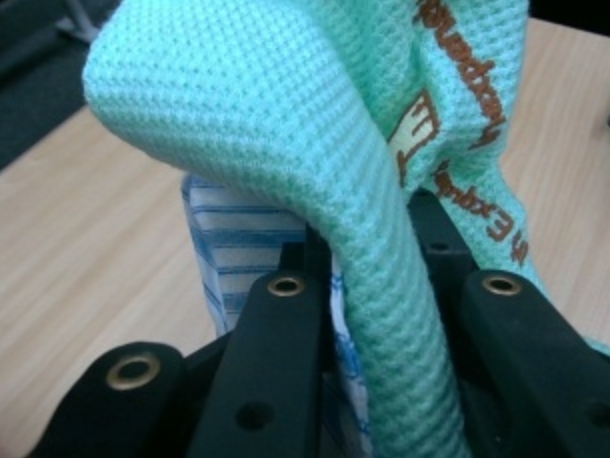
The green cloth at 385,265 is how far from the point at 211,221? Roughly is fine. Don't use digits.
five centimetres
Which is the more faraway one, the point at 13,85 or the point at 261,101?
the point at 13,85
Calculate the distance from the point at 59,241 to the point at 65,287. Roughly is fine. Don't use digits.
four centimetres
